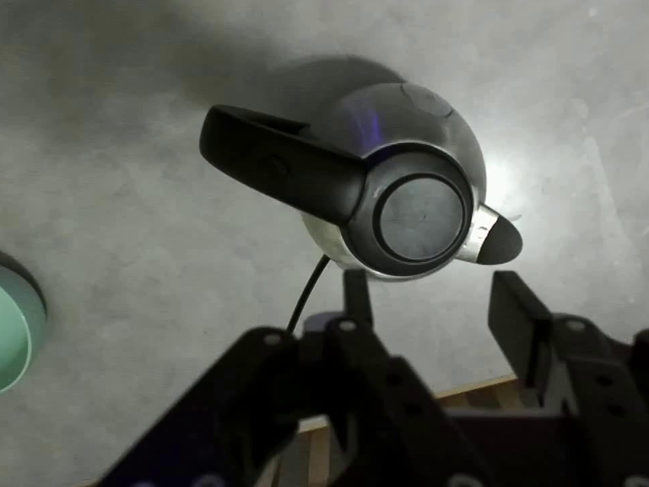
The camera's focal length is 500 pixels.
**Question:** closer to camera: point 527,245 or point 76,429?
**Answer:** point 527,245

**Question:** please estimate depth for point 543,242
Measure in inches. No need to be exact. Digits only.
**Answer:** 21

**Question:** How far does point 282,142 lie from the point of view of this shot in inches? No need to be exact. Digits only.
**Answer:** 11

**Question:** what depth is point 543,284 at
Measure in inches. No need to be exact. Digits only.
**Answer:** 21

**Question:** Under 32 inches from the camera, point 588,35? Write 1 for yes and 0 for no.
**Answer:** 1

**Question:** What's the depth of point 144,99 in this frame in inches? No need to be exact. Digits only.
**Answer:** 20

